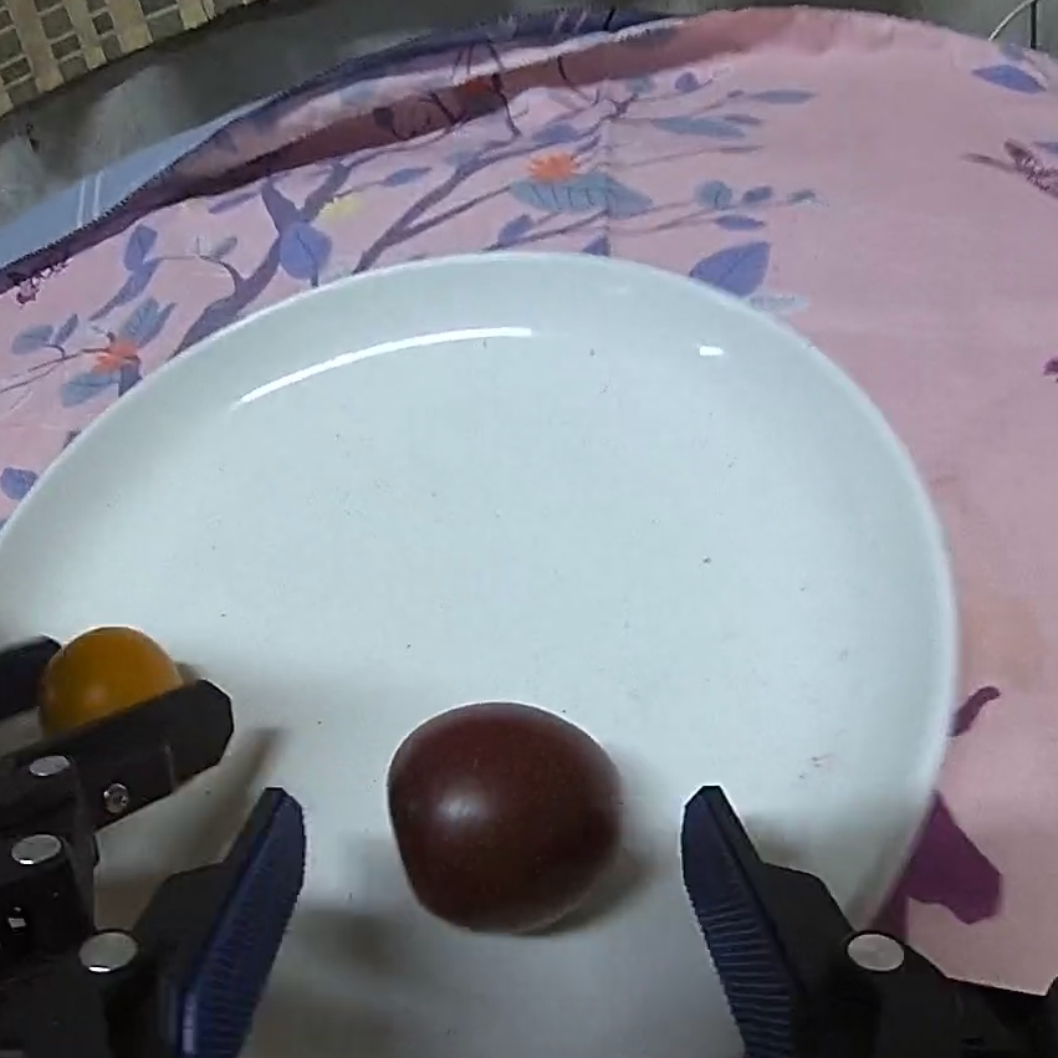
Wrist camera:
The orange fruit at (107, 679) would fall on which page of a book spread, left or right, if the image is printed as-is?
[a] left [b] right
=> [a]
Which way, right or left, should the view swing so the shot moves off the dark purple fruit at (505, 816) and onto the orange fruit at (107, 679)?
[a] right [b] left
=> [b]
